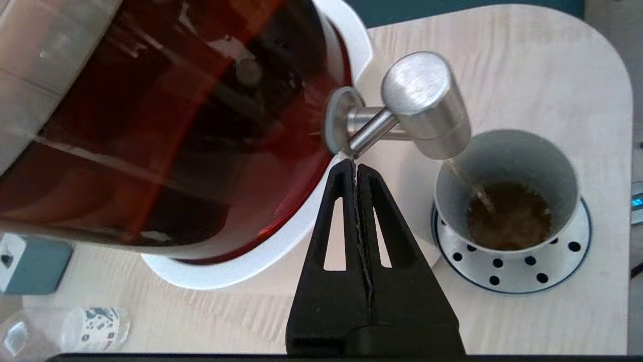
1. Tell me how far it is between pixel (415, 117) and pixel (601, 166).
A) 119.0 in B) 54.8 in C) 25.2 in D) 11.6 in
D
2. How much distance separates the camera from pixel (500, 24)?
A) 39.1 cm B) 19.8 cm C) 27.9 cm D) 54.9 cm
A
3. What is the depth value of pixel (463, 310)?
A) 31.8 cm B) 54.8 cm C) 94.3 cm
A
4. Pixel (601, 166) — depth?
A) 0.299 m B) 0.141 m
A
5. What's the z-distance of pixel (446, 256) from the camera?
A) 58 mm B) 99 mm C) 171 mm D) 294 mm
D
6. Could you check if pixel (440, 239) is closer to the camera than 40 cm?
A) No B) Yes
B
